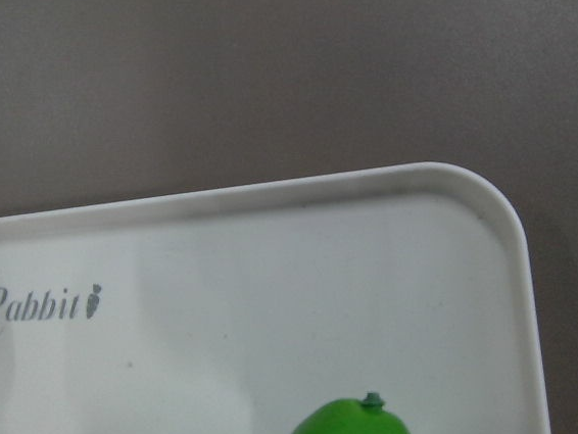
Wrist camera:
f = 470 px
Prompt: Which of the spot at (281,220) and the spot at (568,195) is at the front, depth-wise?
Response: The spot at (568,195)

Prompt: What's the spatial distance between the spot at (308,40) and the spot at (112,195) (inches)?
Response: Roughly 4.8 inches

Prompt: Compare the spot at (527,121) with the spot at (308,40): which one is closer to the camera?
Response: The spot at (527,121)

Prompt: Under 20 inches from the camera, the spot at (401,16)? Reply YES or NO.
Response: YES

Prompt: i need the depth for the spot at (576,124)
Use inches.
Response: Roughly 6.8 inches

